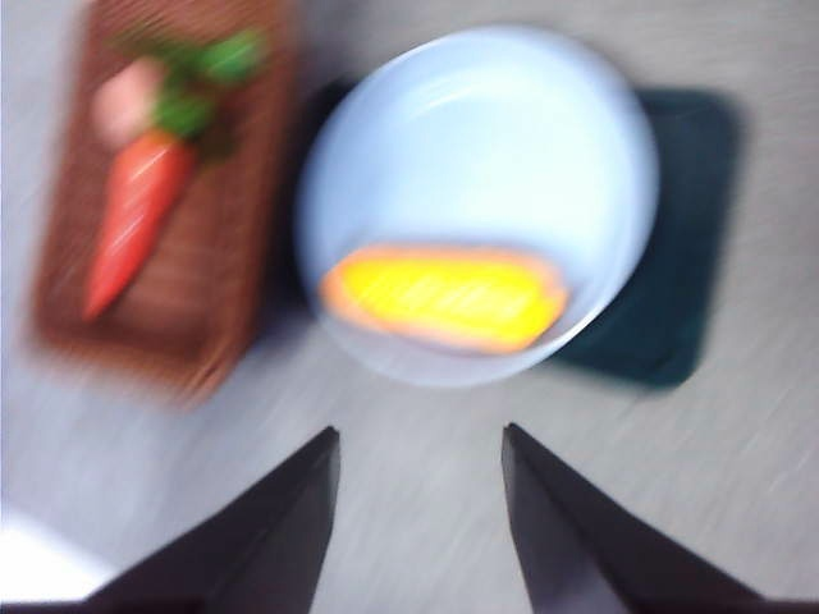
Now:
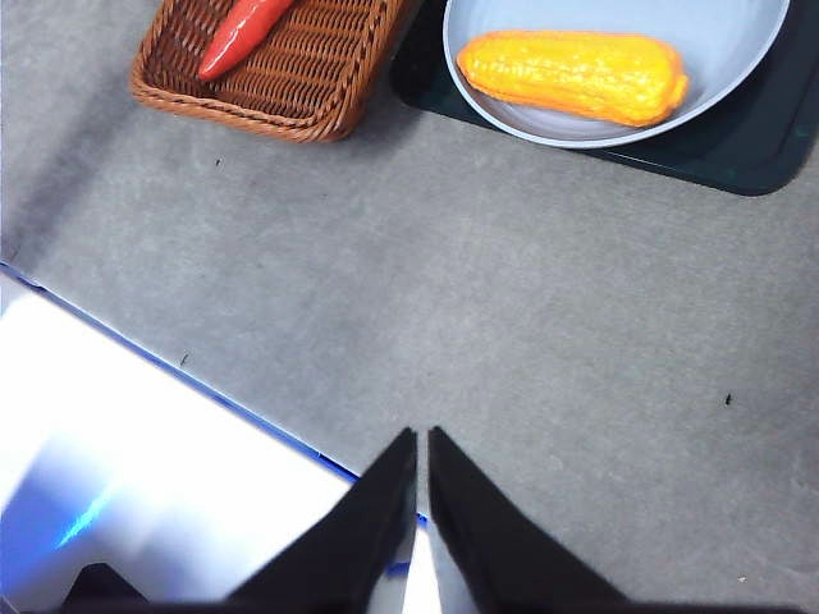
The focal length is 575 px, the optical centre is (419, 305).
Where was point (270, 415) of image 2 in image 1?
out of view
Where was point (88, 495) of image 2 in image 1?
out of view
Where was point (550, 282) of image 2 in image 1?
[472, 500]
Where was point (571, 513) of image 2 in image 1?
out of view
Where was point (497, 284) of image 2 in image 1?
[422, 505]
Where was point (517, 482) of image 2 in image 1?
out of view
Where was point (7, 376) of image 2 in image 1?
out of view
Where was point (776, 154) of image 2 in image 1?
[669, 348]
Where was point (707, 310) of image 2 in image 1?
hidden
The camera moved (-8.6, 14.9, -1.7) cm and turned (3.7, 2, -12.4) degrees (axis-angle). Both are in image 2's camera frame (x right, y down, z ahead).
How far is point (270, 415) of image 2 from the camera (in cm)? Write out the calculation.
Same point in image 1: out of view, so can't triangulate
Estimated depth ≈ 37.7 cm
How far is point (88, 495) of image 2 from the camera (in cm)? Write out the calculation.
Same point in image 1: out of view, so can't triangulate
Estimated depth ≈ 40.2 cm
